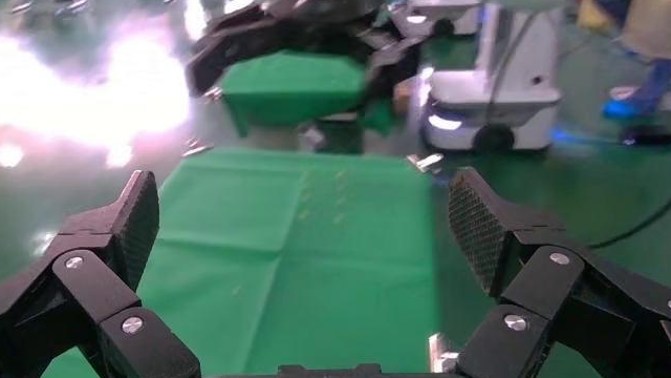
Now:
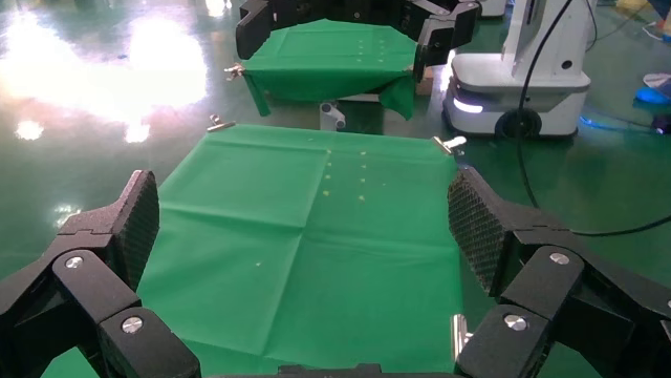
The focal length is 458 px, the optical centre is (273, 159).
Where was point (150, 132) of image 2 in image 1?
[130, 157]
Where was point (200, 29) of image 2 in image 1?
[180, 52]
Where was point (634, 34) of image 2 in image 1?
[601, 48]
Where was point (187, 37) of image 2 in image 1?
[166, 60]
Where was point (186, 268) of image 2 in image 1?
[163, 296]
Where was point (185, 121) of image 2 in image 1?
[164, 145]
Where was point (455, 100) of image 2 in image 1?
[431, 117]
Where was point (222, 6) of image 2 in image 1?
[202, 29]
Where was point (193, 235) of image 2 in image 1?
[171, 262]
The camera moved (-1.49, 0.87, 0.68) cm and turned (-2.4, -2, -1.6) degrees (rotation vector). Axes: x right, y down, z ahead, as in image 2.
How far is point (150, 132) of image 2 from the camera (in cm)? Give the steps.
Same point in image 1: (130, 157)
Lens distortion: small
Without the rotation = (130, 157) rotated by (2.4, 2, 1.6) degrees = (148, 134)
Parallax in x = 148 - 150 = -2 px, too small to triangulate
Depth by eye: about 247.9 cm
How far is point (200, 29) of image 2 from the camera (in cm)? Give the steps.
Same point in image 1: (180, 52)
Lens distortion: small
Without the rotation = (180, 52) rotated by (2.4, 2, 1.6) degrees = (199, 30)
Parallax in x = 199 - 200 = -1 px, too small to triangulate
Depth by eye: about 392.5 cm
